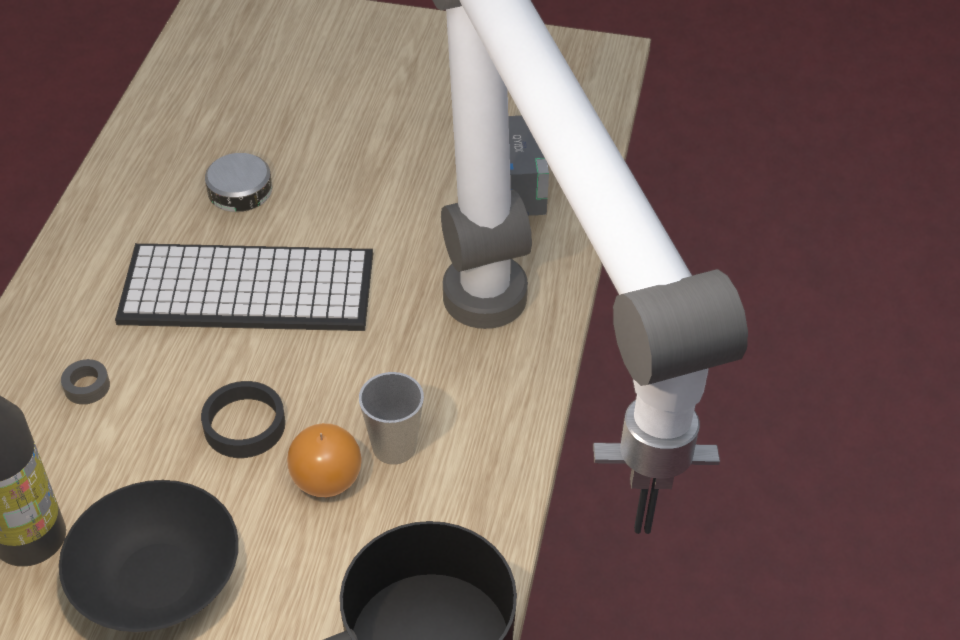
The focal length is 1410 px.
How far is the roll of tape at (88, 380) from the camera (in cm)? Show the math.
Actual size ≈ 5.2 cm
Edge pixels: (63, 389), (107, 374)
Apparent size = √((107 − 63)² + (389 − 374)²) = 46 px
Distance from the camera = focal length × actual size ÷ apparent size = 1410 × 5.2 ÷ 46 = 159.4 cm
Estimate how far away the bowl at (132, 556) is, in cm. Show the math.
Actual size ≈ 17.8 cm
Edge pixels: (60, 556), (236, 556)
Apparent size = 236 − 60 = 176 px
Distance from the camera = focal length × actual size ÷ apparent size = 1410 × 17.8 ÷ 176 = 142.6 cm
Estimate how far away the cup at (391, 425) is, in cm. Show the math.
Actual size ≈ 10.2 cm
Edge pixels: (391, 372), (391, 463)
Apparent size = 463 − 372 = 91 px
Distance from the camera = focal length × actual size ÷ apparent size = 1410 × 10.2 ÷ 91 = 158.0 cm
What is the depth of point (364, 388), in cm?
152.9
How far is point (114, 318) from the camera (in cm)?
171.3
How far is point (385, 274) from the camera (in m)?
1.766
